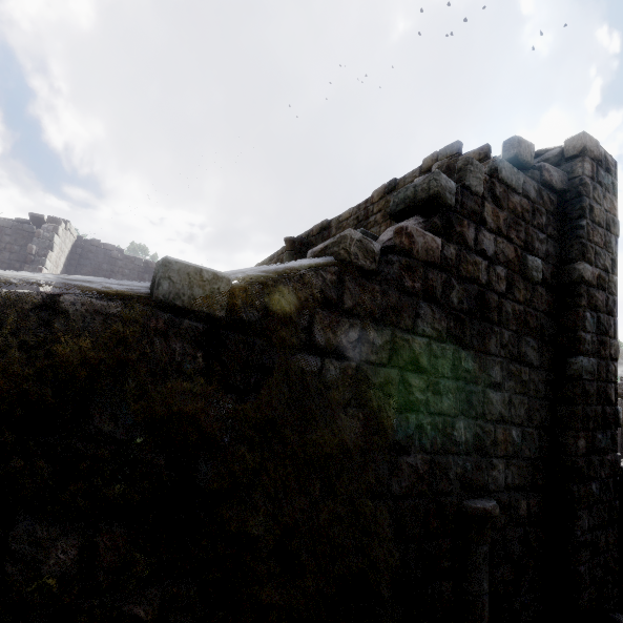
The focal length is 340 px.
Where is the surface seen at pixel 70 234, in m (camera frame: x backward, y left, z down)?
(-17.36, 12.27, -3.90)

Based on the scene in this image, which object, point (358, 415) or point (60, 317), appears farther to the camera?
point (358, 415)

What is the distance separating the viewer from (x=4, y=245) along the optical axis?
678 inches

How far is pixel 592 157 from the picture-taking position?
5.52 m

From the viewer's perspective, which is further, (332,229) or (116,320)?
(332,229)

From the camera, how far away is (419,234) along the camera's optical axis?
3821 mm

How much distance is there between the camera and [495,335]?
14.4 ft

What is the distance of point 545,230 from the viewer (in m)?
5.22

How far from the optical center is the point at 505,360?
14.6ft

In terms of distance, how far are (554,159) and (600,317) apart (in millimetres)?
2807

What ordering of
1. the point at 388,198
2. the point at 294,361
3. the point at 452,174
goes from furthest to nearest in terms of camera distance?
the point at 388,198 → the point at 452,174 → the point at 294,361

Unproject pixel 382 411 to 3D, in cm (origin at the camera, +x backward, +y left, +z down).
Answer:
(-327, -70, 98)

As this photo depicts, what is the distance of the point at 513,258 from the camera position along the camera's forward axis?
15.5 ft

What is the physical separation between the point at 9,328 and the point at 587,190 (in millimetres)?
7308

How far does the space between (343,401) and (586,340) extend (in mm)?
4280

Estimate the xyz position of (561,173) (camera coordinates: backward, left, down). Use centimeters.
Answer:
(-548, -406, -223)

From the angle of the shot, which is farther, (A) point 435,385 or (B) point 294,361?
(A) point 435,385

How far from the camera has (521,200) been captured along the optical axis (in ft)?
16.3

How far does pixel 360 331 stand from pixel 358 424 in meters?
0.89

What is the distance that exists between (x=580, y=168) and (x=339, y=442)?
588 cm

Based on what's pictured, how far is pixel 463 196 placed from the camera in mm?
4325

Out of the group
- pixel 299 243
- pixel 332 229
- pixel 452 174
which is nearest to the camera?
pixel 452 174

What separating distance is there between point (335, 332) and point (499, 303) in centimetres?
269
